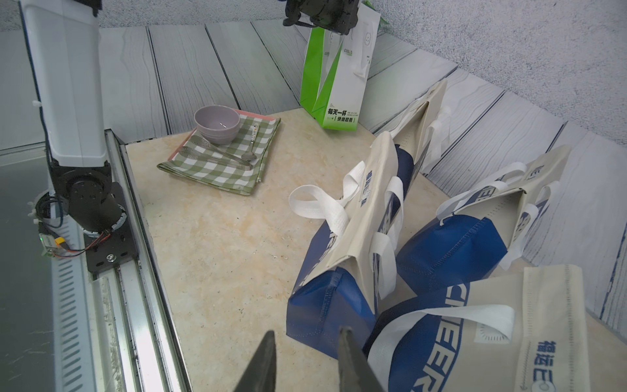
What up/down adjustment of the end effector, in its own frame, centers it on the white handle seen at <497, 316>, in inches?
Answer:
2.7 inches down
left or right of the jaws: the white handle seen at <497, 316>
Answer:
right
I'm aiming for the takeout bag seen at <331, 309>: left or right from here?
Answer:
right
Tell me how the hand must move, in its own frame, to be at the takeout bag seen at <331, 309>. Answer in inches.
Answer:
0.9 inches right, 4.2 inches down, 4.0 inches forward
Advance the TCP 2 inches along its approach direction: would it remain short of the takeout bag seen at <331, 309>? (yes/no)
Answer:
yes
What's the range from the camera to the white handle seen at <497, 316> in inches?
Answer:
7.2 inches
